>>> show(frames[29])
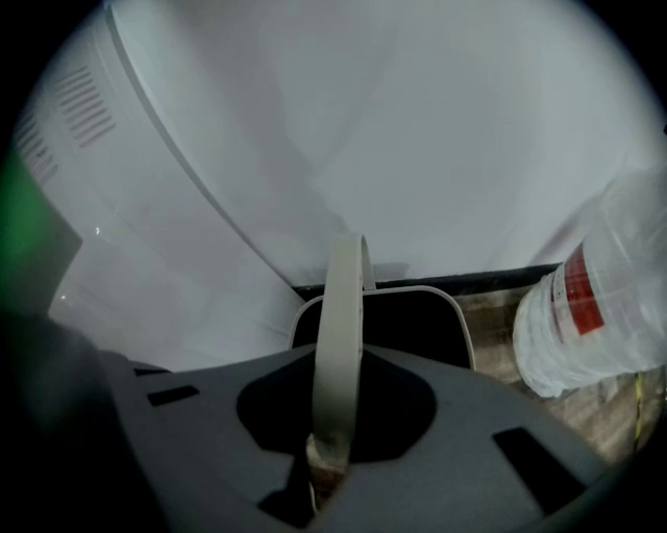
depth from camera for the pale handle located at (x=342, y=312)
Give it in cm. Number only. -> 8.9
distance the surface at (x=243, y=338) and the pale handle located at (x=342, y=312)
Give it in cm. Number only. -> 25.2
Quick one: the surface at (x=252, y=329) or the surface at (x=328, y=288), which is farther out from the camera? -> surface at (x=252, y=329)
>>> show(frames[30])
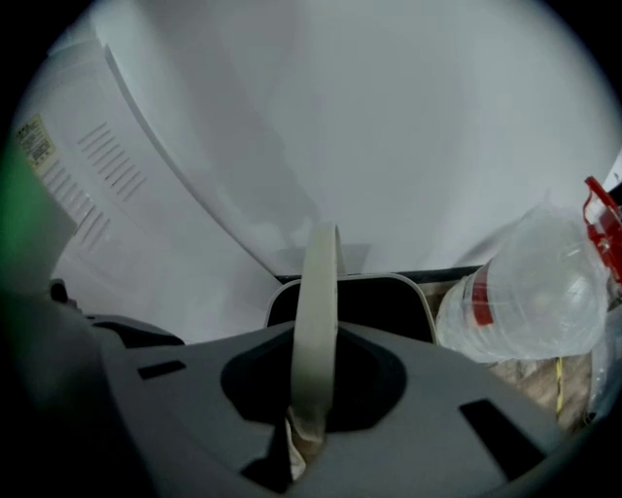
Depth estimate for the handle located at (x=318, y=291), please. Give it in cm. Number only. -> 9.2
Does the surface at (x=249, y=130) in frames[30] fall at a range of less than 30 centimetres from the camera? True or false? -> True.
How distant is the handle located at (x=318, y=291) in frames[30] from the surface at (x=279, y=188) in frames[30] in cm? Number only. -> 18.8
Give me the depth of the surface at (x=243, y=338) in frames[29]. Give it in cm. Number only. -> 24.2
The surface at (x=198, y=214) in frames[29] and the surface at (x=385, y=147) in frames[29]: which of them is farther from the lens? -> surface at (x=198, y=214) in frames[29]
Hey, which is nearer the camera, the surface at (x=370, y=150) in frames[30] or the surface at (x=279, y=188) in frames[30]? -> surface at (x=370, y=150) in frames[30]
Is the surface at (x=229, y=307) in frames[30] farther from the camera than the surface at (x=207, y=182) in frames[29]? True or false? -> True.
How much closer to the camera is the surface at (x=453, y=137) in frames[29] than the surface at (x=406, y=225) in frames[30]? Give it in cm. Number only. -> 14.2
